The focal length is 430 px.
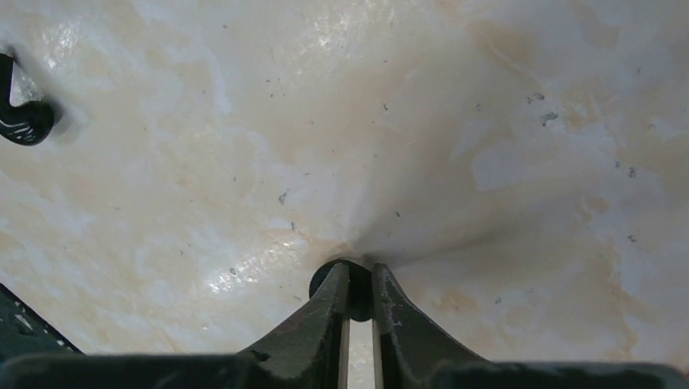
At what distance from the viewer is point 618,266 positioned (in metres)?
0.127

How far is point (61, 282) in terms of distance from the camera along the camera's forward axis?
21.6cm

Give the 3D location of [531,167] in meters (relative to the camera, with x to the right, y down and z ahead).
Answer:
(0.054, -0.008, 0.121)

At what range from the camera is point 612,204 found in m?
0.119

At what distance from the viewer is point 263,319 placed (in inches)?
7.37

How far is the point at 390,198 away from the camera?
13.9 cm

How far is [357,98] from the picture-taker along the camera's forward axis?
126 mm

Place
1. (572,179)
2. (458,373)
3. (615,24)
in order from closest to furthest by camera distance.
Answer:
(458,373) < (615,24) < (572,179)

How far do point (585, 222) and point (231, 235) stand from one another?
124 millimetres

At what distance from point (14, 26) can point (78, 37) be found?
0.024 metres

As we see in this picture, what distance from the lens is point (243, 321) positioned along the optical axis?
0.192m

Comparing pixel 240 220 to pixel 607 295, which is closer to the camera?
pixel 607 295

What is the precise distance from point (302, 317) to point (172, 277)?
0.115 m

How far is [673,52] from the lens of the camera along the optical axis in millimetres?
97

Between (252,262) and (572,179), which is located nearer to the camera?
(572,179)

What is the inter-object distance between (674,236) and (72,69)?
0.649 ft

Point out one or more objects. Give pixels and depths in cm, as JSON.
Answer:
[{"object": "hook-shaped earbud", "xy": [26, 124], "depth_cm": 15.6}, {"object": "table", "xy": [549, 120], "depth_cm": 11.3}]

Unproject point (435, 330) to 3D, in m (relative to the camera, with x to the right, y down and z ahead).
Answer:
(0.019, 0.028, 0.087)
